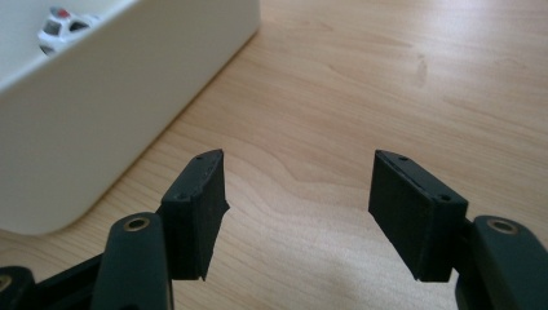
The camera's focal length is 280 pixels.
> What's the distance to the toy car located at <62, 25> from the camera position?
A) 0.244 m
B) 1.920 m
C) 0.486 m
D) 0.965 m
A) 0.244 m
> Give the depth of point <284, 20> relative to the camera.
A) 0.490 m
B) 0.279 m
B) 0.279 m
> Checking: how far is point <350, 48> from my camera right now?
A) 0.143 m
B) 0.424 m
C) 0.247 m
D) 0.729 m
C) 0.247 m
> Work out which of point <314, 58> and point <389, 264> is closer to the camera.
A) point <389, 264>
B) point <314, 58>
A) point <389, 264>
